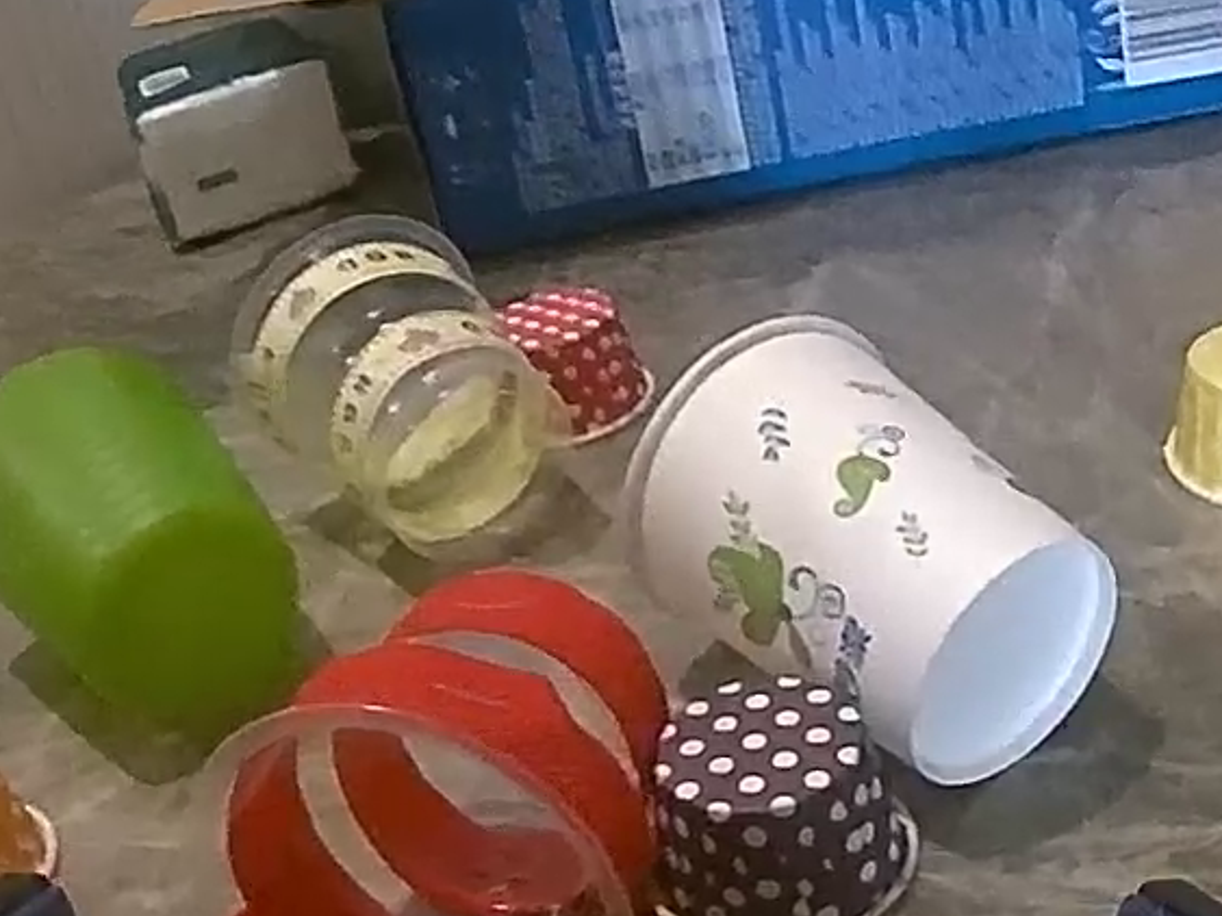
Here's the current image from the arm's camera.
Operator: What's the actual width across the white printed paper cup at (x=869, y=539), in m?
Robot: 0.056 m
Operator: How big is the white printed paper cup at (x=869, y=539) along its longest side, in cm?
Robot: 10.0 cm
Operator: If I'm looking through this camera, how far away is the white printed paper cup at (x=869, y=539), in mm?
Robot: 287 mm
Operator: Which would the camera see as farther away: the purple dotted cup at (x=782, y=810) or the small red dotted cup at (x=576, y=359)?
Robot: The small red dotted cup
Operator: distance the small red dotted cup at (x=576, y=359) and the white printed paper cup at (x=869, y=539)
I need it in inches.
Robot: 6.9 in
